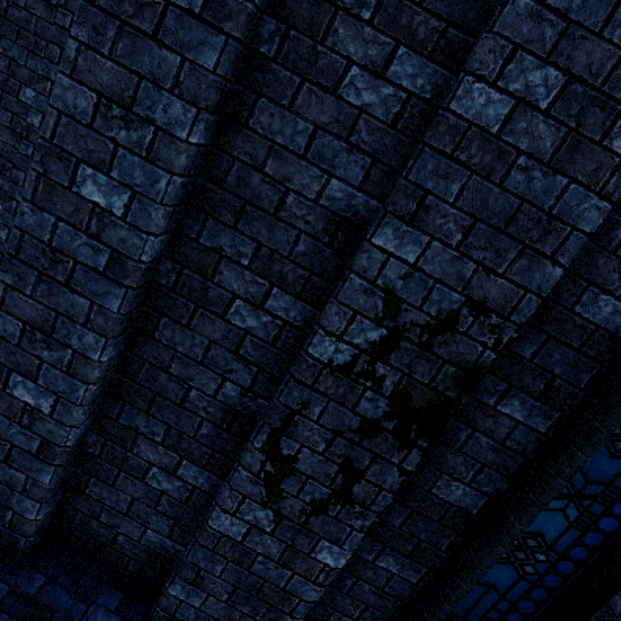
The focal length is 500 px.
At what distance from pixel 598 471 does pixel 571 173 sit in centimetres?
237

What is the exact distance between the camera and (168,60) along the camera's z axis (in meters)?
2.64

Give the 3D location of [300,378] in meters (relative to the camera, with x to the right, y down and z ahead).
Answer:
(-0.07, 0.42, 3.04)

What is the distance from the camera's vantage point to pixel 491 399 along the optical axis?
324 centimetres

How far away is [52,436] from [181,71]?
249 cm

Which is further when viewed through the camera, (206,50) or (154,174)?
(154,174)

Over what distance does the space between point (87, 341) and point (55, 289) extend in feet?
1.21

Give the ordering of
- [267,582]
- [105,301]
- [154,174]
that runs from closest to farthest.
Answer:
[154,174]
[105,301]
[267,582]

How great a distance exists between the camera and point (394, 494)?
321cm

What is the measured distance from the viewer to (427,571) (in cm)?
365

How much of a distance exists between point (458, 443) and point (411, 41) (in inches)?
95.2

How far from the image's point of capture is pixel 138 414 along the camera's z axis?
3565 millimetres

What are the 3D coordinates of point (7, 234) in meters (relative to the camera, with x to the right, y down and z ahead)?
(-4.03, -0.99, 6.52)

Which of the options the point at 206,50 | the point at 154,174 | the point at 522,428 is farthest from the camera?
the point at 522,428

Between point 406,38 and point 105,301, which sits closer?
point 406,38

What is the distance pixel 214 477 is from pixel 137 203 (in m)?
2.03

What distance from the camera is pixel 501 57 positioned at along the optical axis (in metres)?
2.49

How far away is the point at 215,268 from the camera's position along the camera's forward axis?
10.5ft

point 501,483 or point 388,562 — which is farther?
point 388,562

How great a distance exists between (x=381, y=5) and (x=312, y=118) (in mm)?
645

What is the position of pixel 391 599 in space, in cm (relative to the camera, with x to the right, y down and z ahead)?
(61, 222, 375)

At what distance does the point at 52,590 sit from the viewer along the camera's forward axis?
11.9 ft

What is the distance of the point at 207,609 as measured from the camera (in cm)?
362
